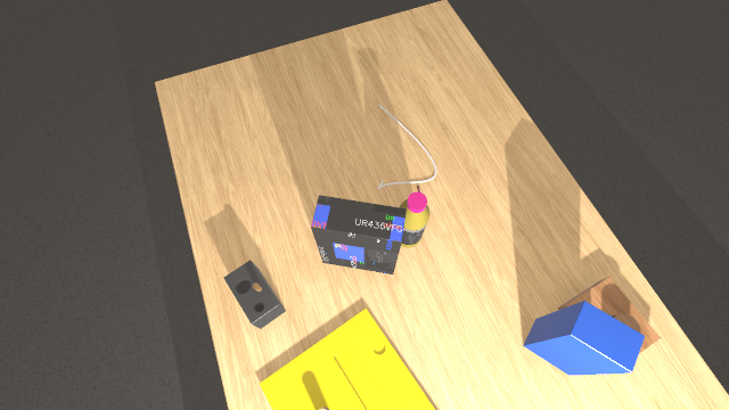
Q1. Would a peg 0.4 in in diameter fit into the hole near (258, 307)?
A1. yes

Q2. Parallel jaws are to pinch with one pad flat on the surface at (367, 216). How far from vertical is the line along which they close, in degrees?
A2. 0

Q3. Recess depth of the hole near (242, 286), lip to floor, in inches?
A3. 0.5

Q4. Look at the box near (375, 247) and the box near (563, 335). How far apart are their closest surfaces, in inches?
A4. 9.6

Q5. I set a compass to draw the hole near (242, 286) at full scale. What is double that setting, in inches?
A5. 1.0

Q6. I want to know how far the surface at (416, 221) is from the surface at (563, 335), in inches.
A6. 10.0

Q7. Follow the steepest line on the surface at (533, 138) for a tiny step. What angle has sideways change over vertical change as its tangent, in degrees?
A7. 90

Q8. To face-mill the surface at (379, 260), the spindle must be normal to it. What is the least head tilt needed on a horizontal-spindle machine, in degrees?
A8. 0

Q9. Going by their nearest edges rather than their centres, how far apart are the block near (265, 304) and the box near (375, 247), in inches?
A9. 3.9

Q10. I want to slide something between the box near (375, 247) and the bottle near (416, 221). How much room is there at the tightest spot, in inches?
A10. 0.3

